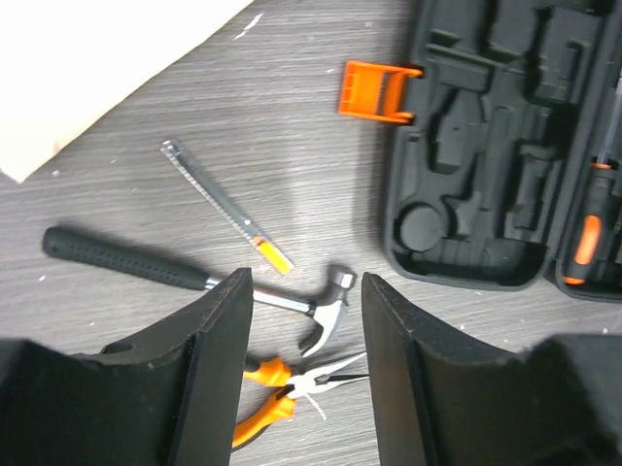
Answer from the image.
Q: What's the sideways correction so the jaws line up with the tool case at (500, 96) (mm)? Positive means left.
A: -146
Q: How long is a straight line from the fingertips to the hammer (mm)?
A: 182
Q: How far left or right should I steer the arm to line up with the fat orange-handled screwdriver (mm)? Count left as positive.
A: -230
